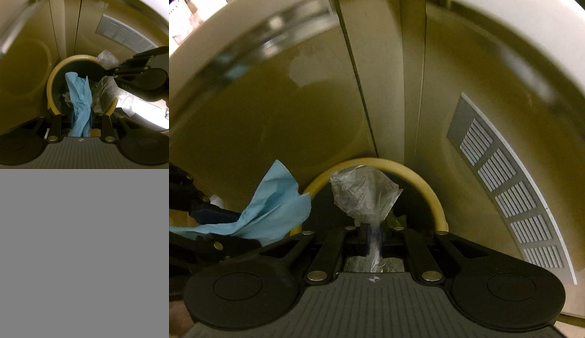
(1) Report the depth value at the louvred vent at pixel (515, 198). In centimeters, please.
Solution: 16.2
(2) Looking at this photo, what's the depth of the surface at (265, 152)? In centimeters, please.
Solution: 24.7
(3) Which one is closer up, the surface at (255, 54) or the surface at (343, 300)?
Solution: surface at (343, 300)
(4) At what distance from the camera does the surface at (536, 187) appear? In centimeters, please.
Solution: 12.7
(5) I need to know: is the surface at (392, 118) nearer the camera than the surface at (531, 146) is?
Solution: no
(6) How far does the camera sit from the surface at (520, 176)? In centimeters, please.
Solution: 14.4
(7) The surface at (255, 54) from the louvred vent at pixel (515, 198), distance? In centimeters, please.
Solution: 29.2
